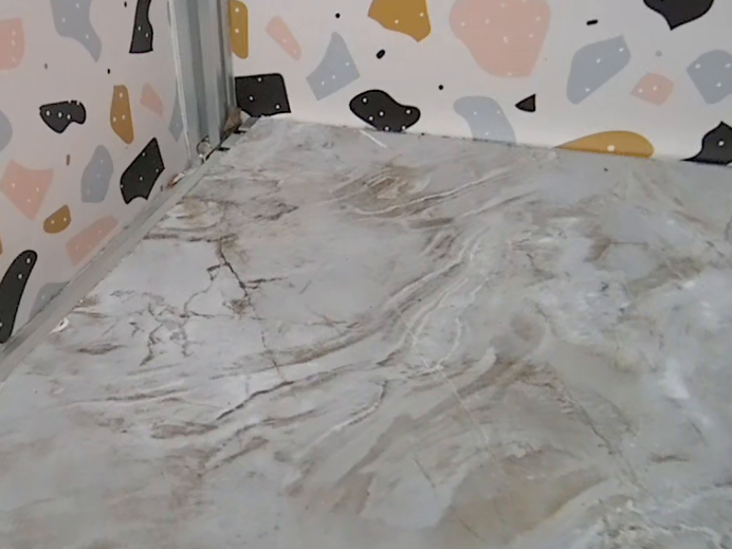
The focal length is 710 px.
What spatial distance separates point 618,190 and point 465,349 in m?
0.16

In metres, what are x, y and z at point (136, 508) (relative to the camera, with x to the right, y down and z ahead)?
(-0.084, 0.082, 0.249)

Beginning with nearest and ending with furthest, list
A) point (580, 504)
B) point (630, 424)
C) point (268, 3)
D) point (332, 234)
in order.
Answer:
1. point (580, 504)
2. point (630, 424)
3. point (332, 234)
4. point (268, 3)

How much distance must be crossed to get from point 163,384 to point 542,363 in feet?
0.52

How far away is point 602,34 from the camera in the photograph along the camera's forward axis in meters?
0.49

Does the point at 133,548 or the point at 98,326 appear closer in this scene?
the point at 133,548

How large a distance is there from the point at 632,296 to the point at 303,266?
0.15 meters

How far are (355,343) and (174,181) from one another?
288 mm

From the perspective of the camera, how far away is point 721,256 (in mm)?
395

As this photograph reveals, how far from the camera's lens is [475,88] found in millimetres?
525

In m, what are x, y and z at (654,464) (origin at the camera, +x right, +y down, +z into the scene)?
(0.095, 0.063, 0.286)

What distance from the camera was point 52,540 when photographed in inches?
9.21

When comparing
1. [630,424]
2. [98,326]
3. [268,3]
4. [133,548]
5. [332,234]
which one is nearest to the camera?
[133,548]

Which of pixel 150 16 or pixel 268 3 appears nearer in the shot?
pixel 150 16

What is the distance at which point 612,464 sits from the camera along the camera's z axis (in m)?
0.28

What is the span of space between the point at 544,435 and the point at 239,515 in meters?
0.12

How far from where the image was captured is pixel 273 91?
561 mm

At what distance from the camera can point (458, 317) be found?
34.9 cm

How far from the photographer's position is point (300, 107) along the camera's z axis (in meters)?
0.56

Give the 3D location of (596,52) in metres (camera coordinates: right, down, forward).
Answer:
(0.127, -0.123, 0.497)

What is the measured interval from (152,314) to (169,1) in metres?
0.26

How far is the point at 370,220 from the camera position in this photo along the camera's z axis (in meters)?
0.42

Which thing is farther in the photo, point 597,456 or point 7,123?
point 7,123
